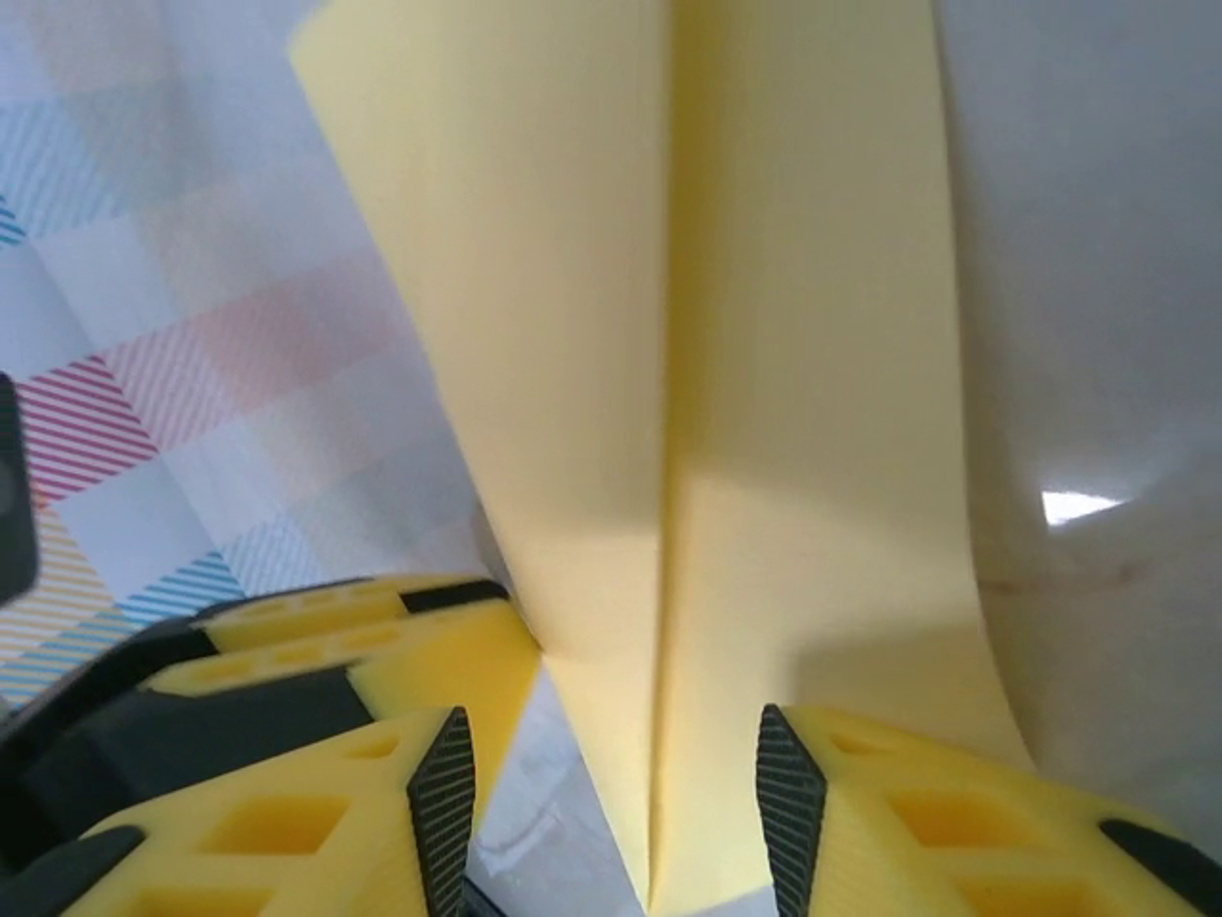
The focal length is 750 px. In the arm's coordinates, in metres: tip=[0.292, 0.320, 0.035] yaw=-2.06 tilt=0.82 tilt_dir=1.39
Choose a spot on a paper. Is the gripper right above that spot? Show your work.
Paper: pixel (669, 478)
Where the gripper would land: (733, 634)
Offset right in the picture ~ -0.014 m
Offset up in the picture ~ 0.021 m
Picture right, in the arm's axes = (cos(yaw), sin(yaw)) = (cos(-2.06), sin(-2.06)) = (-0.470, -0.883)
Picture up, in the arm's axes = (-sin(yaw), cos(yaw)) = (0.883, -0.470)
Move = offset right * picture right + offset up * picture up = -0.014 * (-0.470, -0.883) + 0.021 * (0.883, -0.470) = (0.025, 0.002) m
Goal = tip + move = (0.292, 0.320) + (0.025, 0.002) = (0.317, 0.322) m
Distance to move = sqrt(0.025**2 + 0.002**2) = 0.025 m
Lined up (within 0.02 m)? 0.025 >= 0.02, so no
